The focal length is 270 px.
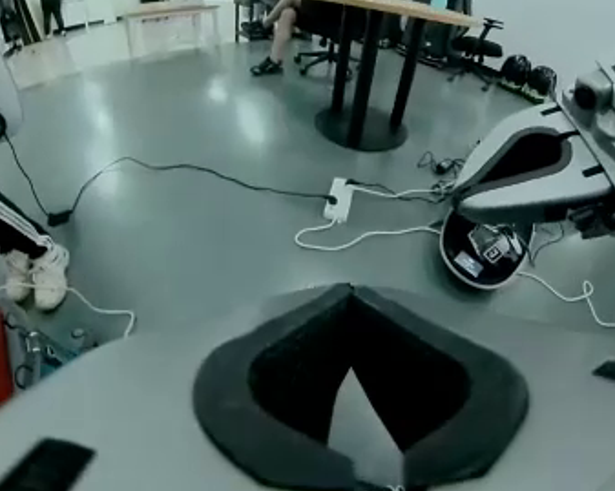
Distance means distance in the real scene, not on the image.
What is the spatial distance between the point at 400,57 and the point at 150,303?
336.4 centimetres

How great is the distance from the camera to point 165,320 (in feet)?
2.71

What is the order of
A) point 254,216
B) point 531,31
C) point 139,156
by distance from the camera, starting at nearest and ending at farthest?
point 254,216
point 139,156
point 531,31

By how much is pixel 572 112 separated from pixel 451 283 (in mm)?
876

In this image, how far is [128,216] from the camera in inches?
41.13

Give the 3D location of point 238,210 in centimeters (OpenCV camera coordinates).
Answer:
(-27.4, -12.8, 109.2)

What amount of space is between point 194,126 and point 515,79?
128.46 inches

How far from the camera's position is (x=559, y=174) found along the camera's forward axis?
0.430 ft

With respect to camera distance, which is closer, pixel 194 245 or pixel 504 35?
pixel 194 245

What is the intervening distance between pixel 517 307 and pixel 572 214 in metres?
0.94

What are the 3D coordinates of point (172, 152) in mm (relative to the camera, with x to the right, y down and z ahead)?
(-698, -432, 1299)

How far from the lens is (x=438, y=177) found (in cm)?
125.7

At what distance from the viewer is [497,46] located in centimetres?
193.3

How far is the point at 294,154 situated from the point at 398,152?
22.54 inches

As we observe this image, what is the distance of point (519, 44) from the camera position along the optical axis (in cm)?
204.9

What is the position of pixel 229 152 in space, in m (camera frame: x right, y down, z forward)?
(-0.403, -0.447, 1.321)

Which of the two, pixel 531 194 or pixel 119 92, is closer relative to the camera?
pixel 531 194

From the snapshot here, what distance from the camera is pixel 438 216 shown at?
1.10 m

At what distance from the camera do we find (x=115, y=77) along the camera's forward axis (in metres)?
1.91

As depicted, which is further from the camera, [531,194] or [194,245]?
[194,245]

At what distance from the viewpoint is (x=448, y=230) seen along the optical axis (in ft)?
3.05

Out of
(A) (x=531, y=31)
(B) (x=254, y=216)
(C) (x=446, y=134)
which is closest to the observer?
(B) (x=254, y=216)

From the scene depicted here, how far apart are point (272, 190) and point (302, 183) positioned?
0.14 meters
